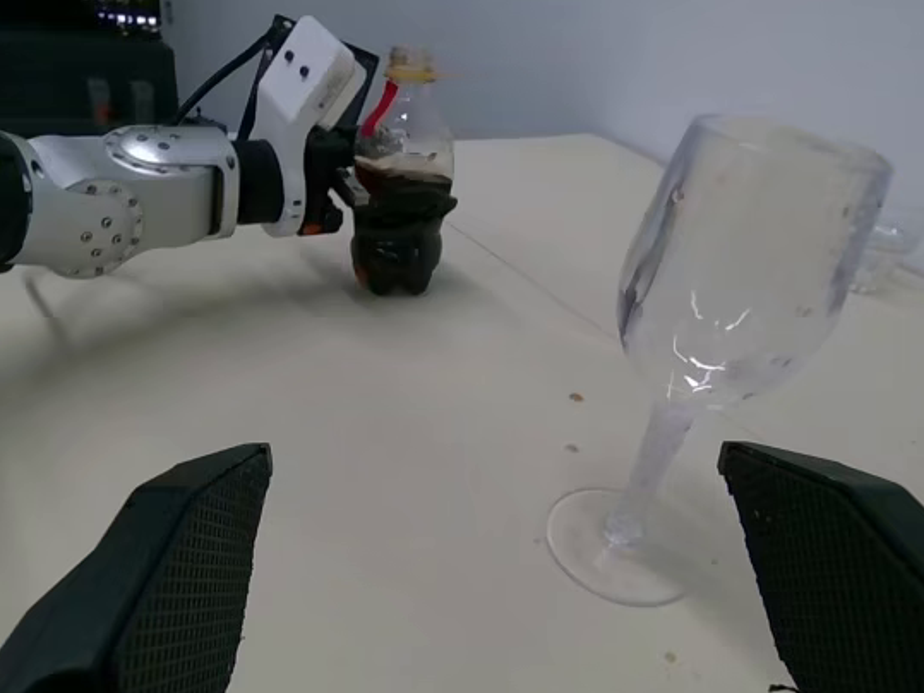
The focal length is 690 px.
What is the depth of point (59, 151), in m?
0.321
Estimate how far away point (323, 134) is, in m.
0.396
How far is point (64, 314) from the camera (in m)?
0.405
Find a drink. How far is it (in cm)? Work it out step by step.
Position in the image: (402, 180)
Edge pixels: (396, 48), (407, 292)
Span in pixels = √((407 - 396)² + (292 - 48)²) = 244 px
Actual span ≈ 14.8 cm
Depth = focal length × actual span / span in pixels = 690 × 14.8 / 244 = 41.9 cm
